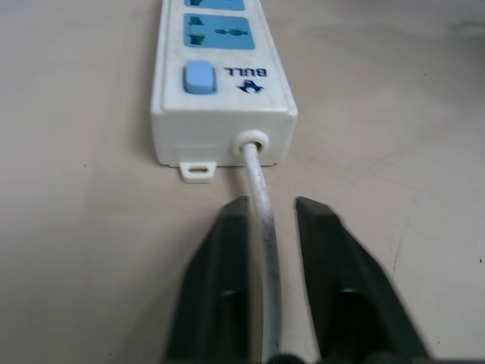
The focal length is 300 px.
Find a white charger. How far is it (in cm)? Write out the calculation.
Pixel: (221, 96)
Opposite edges: (153, 91), (290, 91)
Apparent size = 290 - 153 = 137 px
True size: about 5.4 cm
Depth = focal length * true size / apparent size = 300 * 5.4 / 137 = 11.8 cm
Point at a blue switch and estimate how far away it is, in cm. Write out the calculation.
Pixel: (199, 75)
Opposite edges: (183, 77), (214, 77)
Apparent size = 214 - 183 = 31 px
True size: about 1.2 cm
Depth = focal length * true size / apparent size = 300 * 1.2 / 31 = 11.6 cm
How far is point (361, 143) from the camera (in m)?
0.157
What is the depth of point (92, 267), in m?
0.101
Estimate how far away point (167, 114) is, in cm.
10.8
